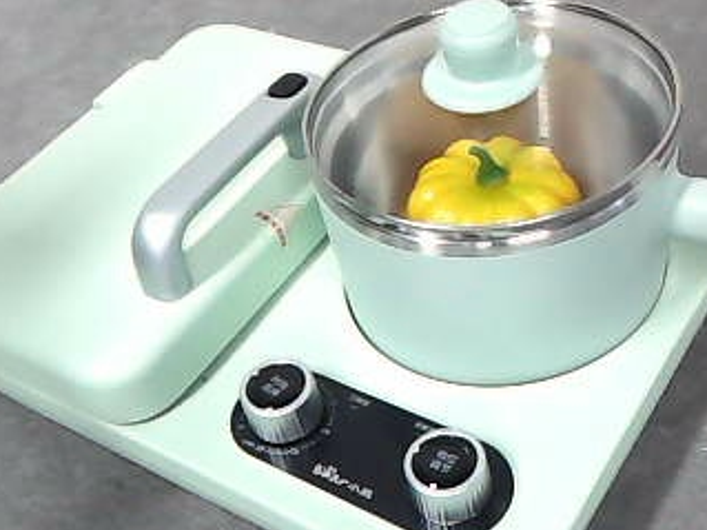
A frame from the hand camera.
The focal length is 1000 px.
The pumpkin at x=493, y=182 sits 17.6 inches from the camera.
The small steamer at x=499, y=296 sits 15.5 inches from the camera.
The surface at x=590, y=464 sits 15.6 inches from the camera.
